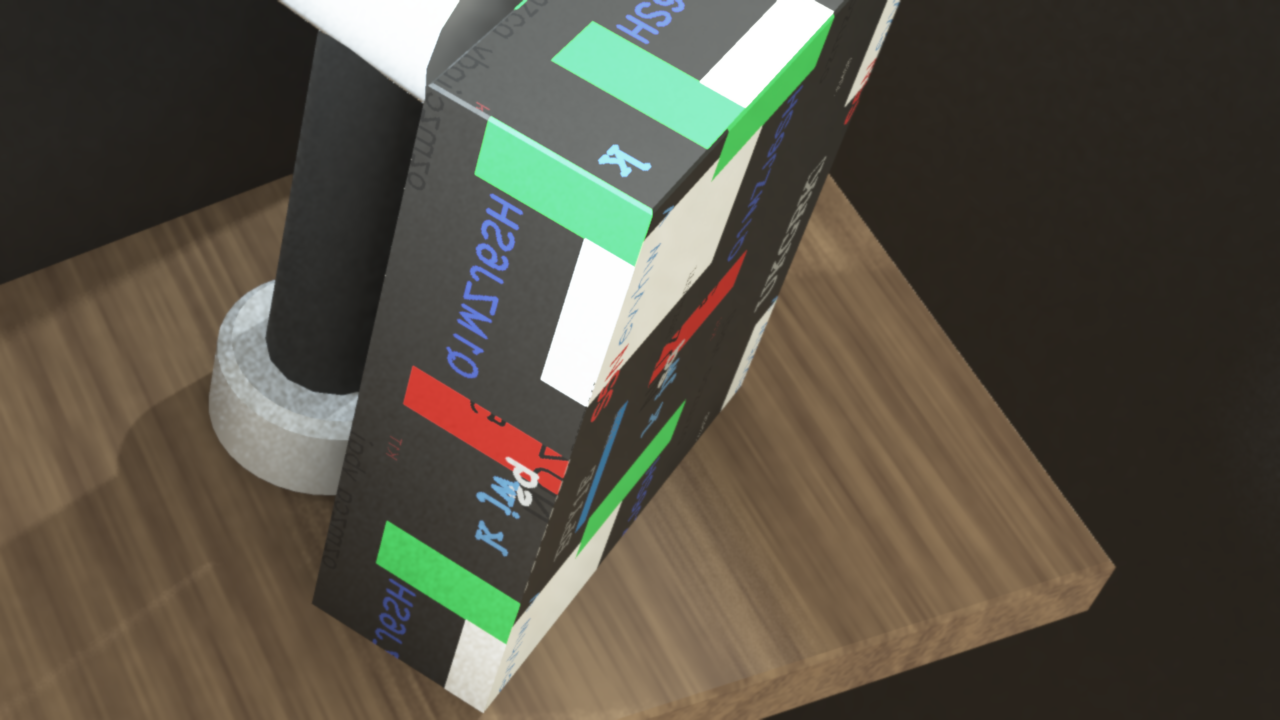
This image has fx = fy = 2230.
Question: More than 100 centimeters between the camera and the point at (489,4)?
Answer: No

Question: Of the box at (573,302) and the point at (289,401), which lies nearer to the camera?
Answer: box at (573,302)

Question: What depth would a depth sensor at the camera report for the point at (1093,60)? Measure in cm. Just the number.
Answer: 120.7

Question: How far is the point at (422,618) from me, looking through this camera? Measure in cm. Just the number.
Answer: 64.5

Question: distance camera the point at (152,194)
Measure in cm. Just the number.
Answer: 74.3

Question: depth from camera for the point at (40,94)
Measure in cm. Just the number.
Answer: 67.2

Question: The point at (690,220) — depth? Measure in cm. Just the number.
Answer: 54.9

